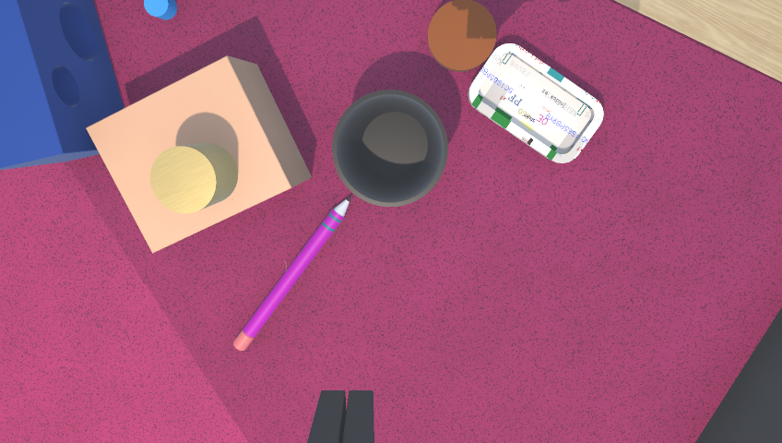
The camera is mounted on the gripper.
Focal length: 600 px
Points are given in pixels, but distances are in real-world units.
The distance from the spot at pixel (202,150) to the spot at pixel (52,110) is 95 millimeters.
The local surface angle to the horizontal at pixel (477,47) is 0 degrees.
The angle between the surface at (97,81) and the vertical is 0 degrees.
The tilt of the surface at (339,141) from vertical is 7 degrees.
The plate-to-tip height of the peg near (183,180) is 38 millimeters.
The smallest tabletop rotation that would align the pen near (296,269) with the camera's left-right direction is 53 degrees.
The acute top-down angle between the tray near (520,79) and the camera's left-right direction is 34 degrees.
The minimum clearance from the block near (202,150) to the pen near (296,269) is 26 millimeters.
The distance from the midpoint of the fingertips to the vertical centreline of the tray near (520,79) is 121 millimeters.
